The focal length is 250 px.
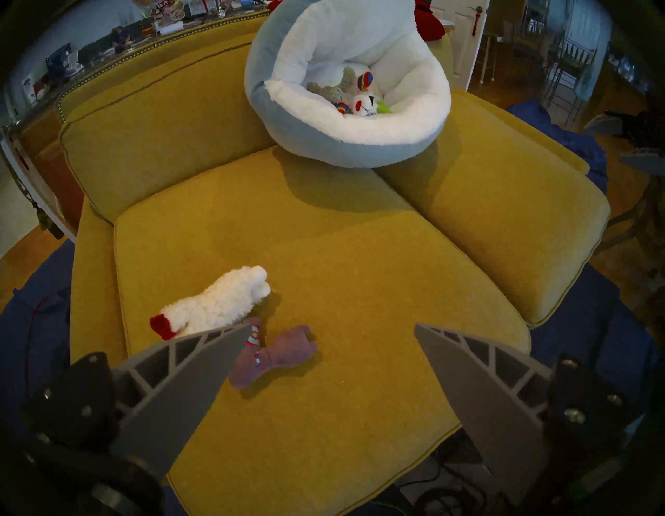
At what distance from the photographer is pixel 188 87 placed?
19.96 inches

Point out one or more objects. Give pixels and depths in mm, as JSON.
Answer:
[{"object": "lamb", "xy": [223, 302], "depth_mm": 311}, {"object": "purple plush", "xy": [279, 355], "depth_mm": 298}]

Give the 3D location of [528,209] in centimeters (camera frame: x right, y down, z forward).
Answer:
(42.2, -10.3, 49.2)

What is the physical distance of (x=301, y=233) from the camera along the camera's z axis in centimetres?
44.3

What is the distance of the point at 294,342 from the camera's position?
308 millimetres

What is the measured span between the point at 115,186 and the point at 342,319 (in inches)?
23.93

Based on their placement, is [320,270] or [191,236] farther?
[191,236]

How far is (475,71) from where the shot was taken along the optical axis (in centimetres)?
257.1

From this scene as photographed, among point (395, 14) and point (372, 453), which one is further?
point (395, 14)

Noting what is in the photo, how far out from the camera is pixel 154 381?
0.227ft

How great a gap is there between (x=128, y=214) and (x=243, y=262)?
33.8 centimetres

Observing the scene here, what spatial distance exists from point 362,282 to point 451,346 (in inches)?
12.07

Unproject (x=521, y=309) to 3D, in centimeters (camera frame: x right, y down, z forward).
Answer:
(35.4, 9.8, 43.1)

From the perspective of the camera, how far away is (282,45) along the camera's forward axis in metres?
0.327

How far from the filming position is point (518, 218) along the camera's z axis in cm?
47.9

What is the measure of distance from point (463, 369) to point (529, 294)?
1.546ft

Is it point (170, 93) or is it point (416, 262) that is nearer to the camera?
point (416, 262)

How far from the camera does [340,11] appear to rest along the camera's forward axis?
13.05 inches
